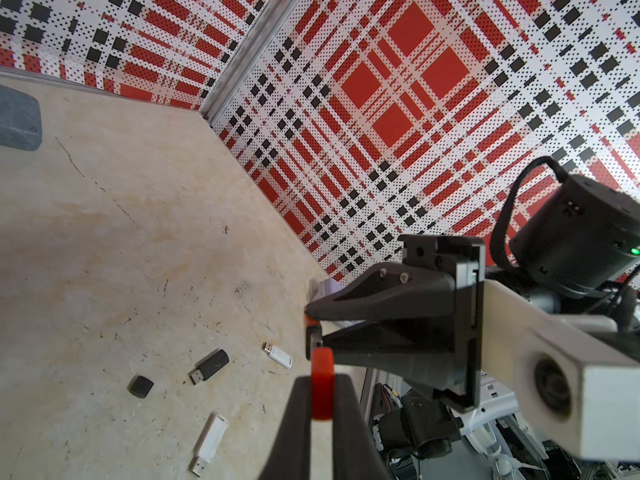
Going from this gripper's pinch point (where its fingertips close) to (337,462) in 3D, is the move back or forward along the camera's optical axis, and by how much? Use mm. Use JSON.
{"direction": "back", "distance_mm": 33}

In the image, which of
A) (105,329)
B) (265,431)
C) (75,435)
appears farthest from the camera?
(265,431)

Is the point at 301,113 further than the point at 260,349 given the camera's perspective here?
Yes

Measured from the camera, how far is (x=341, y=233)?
0.748 metres

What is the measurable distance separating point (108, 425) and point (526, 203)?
77.8 centimetres

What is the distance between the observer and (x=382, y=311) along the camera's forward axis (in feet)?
0.485

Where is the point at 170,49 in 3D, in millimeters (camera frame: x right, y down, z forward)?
(-306, -365, 549)

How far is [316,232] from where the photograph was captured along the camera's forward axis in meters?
0.770

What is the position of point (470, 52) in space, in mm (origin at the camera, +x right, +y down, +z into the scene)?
(314, -367, 556)

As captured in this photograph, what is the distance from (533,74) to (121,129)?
0.781 m

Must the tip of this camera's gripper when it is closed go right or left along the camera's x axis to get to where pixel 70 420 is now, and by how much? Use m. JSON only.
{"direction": "left", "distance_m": 0.214}

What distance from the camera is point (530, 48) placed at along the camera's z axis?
0.525m

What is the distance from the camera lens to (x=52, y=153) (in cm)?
34.9

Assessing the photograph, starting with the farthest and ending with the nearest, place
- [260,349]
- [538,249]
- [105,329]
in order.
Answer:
[260,349], [105,329], [538,249]

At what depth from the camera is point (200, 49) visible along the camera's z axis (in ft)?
1.955

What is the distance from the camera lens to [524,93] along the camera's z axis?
1.794 feet

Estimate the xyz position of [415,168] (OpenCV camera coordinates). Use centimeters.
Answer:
(23.0, -16.1, 64.8)

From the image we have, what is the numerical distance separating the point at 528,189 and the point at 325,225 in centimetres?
47.5

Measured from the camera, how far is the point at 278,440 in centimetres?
6.7

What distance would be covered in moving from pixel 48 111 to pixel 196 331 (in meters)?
0.356

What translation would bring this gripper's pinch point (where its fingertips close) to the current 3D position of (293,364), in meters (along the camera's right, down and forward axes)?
(-0.044, 0.143, 0.353)

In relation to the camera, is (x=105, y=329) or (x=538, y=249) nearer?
(x=538, y=249)

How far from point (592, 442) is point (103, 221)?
458 mm

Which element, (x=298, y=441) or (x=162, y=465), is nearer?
(x=298, y=441)

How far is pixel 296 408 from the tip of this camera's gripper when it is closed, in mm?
21

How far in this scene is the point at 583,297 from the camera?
0.202 m

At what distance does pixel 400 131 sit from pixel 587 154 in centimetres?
37.1
